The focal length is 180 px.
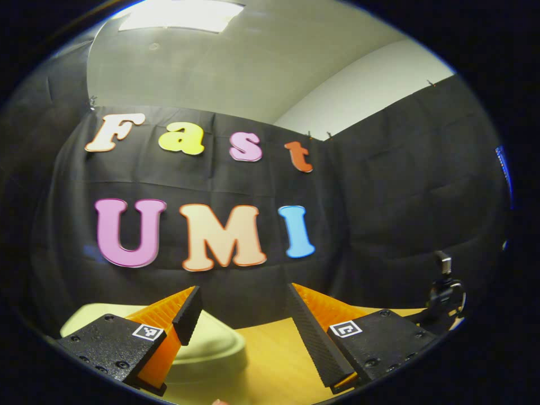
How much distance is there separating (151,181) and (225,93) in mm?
1671

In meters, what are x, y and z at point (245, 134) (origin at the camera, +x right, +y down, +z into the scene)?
(-0.127, -0.436, 0.946)

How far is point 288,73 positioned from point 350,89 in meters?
0.664

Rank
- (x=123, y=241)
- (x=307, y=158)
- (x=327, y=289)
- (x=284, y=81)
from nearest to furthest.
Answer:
1. (x=123, y=241)
2. (x=327, y=289)
3. (x=307, y=158)
4. (x=284, y=81)

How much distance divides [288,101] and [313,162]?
1.290 metres

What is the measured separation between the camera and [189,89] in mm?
1448

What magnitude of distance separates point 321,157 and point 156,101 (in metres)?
1.956

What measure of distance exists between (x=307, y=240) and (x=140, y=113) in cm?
116.3

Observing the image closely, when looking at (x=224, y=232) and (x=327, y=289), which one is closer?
(x=224, y=232)

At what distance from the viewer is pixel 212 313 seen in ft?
1.760

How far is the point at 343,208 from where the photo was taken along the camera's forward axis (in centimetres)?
111.9

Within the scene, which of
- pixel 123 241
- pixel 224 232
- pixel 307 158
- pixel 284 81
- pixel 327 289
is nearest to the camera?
pixel 123 241

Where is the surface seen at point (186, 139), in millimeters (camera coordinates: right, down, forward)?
(-384, -344, 739)

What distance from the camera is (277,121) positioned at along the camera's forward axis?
6.999 ft

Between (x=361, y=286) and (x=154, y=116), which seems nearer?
(x=154, y=116)

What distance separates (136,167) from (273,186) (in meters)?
0.640

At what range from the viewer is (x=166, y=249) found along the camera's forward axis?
0.538 meters

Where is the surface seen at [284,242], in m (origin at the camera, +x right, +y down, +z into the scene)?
(0.069, 0.206, 0.800)

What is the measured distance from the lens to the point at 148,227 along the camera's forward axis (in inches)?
20.63

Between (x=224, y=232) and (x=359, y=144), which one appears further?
(x=359, y=144)

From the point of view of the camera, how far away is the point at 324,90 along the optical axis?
5.070ft

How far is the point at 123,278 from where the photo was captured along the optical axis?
0.416 m

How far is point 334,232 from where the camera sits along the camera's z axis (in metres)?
0.993
